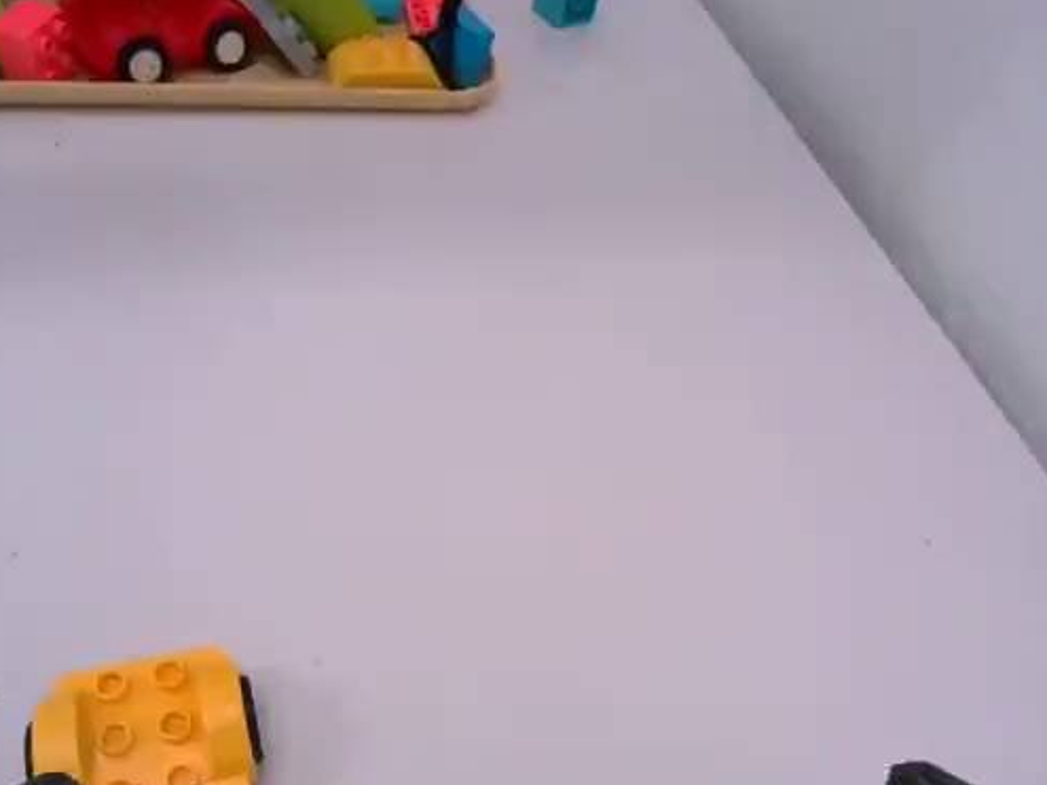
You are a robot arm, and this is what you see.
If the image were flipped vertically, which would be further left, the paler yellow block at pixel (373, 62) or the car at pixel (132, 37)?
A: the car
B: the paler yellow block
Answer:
A: the car
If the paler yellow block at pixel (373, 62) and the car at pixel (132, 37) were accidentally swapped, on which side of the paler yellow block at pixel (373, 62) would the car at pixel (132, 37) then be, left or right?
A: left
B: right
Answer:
B: right
